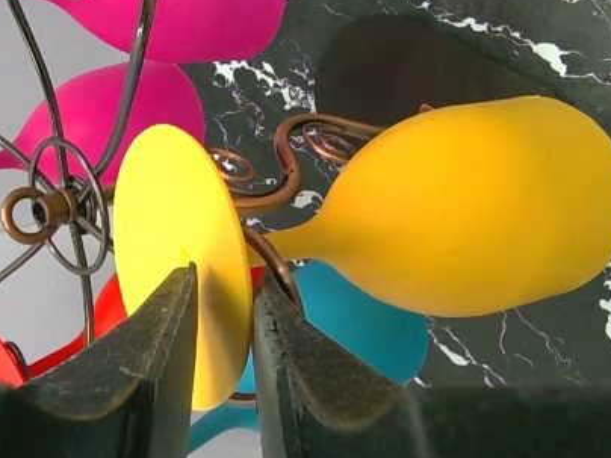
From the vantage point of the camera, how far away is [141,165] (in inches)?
6.25

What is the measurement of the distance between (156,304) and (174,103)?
250mm

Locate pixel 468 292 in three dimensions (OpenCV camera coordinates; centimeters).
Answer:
(5.2, 2.0, 20.0)

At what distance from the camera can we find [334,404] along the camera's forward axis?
7.3cm

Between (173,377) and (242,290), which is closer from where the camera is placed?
(173,377)

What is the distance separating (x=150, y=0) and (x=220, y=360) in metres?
0.095

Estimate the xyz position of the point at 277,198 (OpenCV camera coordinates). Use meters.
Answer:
(-0.014, -0.015, 0.292)

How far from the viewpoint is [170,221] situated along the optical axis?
0.152 m

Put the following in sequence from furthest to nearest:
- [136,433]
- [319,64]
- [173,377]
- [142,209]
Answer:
[319,64] > [142,209] > [173,377] > [136,433]

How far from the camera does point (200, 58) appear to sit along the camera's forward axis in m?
0.312

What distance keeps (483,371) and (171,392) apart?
43.6 centimetres

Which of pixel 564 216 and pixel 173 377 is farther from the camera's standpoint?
pixel 564 216

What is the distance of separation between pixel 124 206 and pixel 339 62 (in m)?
0.348

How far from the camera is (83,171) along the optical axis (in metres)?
0.235

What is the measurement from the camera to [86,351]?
91mm

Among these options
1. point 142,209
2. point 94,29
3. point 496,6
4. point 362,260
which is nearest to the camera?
point 142,209

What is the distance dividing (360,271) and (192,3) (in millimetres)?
163

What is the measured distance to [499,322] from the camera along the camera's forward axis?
1.563 ft

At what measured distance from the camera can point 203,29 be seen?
290 millimetres

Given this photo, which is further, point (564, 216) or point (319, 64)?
point (319, 64)

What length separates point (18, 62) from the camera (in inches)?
21.61

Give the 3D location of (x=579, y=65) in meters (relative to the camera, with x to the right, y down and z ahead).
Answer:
(0.176, -0.106, 0.402)

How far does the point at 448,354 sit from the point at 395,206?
34.9 cm
